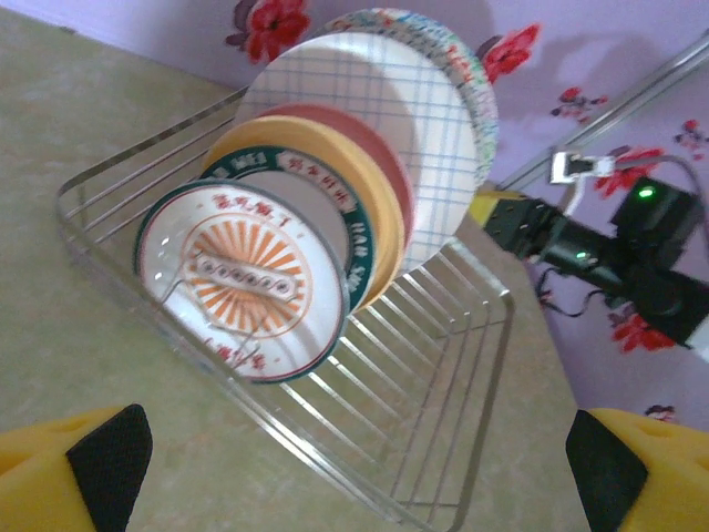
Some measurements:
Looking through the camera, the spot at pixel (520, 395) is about 65.6 centimetres away.
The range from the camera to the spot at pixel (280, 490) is 39.4 centimetres.
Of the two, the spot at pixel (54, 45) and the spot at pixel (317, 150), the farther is the spot at pixel (54, 45).
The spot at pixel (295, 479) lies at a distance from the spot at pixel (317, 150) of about 29.9 centimetres.
